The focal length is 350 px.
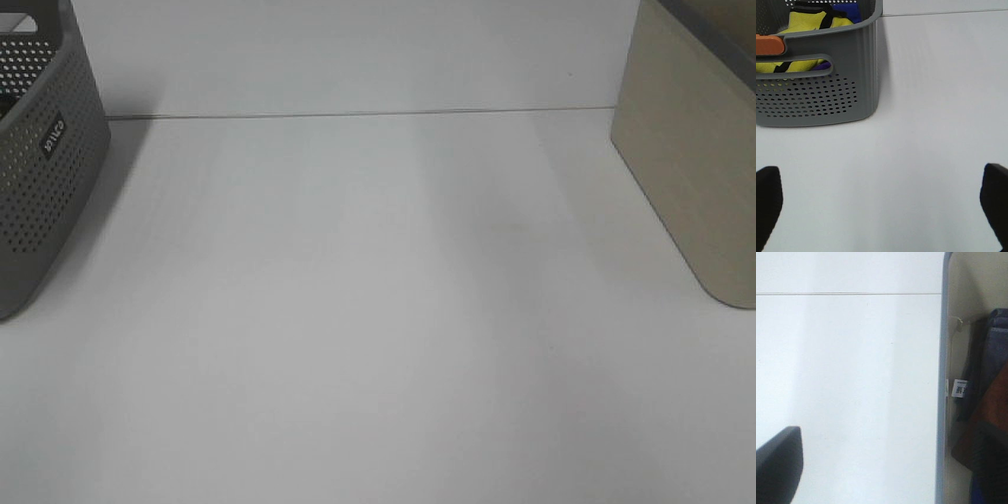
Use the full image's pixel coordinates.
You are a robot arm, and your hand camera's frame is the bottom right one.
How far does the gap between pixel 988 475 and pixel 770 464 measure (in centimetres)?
6.9

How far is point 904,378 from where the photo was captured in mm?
464

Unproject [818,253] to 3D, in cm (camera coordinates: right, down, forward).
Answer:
(-9.7, -19.0, 54.3)

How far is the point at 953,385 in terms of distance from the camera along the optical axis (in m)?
0.451

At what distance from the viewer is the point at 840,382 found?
0.482 m

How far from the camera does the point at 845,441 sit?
458 mm

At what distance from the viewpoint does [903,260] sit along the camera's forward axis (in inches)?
20.09

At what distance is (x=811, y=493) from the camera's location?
0.449m

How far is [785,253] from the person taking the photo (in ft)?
1.823

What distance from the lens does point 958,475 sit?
41.9 cm

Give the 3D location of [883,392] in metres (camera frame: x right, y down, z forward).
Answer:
(0.001, 0.019, 0.465)

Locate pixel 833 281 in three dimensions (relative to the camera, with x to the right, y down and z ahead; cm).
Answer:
(-7.3, -14.4, 52.8)

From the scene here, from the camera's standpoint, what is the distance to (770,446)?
107 mm

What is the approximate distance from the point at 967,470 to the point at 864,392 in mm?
165

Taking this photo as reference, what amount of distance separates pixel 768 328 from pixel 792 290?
6.9 centimetres

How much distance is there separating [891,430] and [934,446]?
0.189 ft

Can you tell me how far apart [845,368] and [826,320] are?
0.081m

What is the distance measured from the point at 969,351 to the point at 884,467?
0.186 metres
